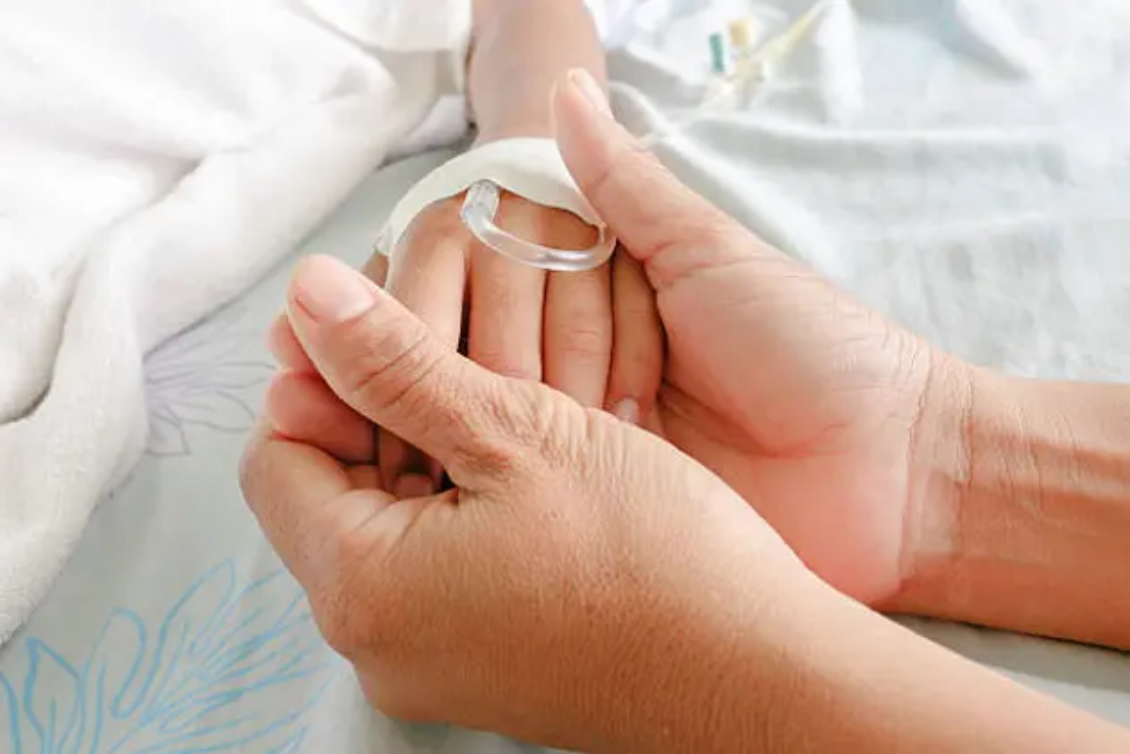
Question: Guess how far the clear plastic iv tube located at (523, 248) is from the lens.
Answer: 51.7 cm, roughly.

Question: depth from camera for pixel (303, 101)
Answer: Looks like 61.1 cm.

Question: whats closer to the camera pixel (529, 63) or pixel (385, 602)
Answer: Pixel (385, 602), it seems.

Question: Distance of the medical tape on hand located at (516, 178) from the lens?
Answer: I'd estimate 53.8 cm.

